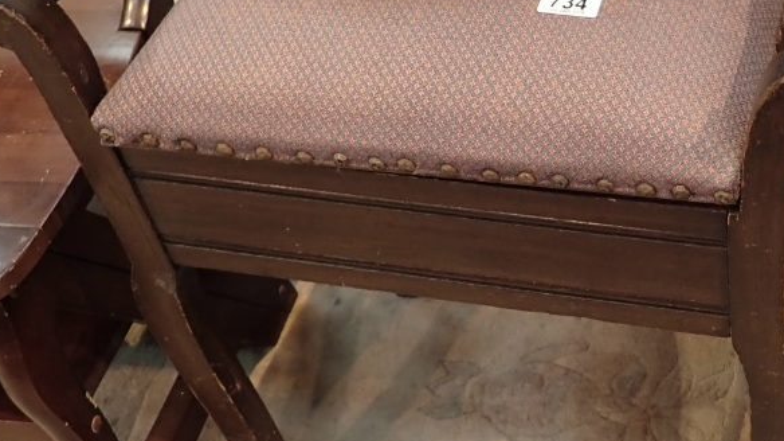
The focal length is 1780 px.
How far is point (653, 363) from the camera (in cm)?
173.9
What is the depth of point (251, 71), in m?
1.224
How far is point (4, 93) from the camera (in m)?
1.471
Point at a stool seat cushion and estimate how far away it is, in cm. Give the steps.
Location: (486, 39)
Edge pixels: (105, 98), (781, 7)
Apparent size = sqrt((781 - 105)^2 + (98 - 7)^2) = 682 px
Physical size ≈ 47.0 cm
Distance from the camera = focal length * physical size / apparent size = 1780 * 47.0 / 682 = 122.7 cm
